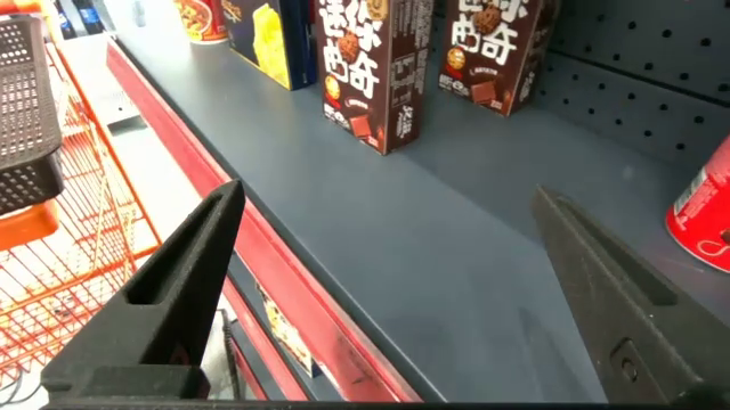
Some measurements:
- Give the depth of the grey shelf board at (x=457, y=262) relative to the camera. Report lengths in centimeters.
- 26.6 cm from the camera.
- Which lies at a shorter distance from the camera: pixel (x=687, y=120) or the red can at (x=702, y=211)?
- The red can at (x=702, y=211) is closest.
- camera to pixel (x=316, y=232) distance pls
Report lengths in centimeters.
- Close to 28.8 cm.
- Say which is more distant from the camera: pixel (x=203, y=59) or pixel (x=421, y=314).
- Pixel (x=203, y=59) lies farther out.
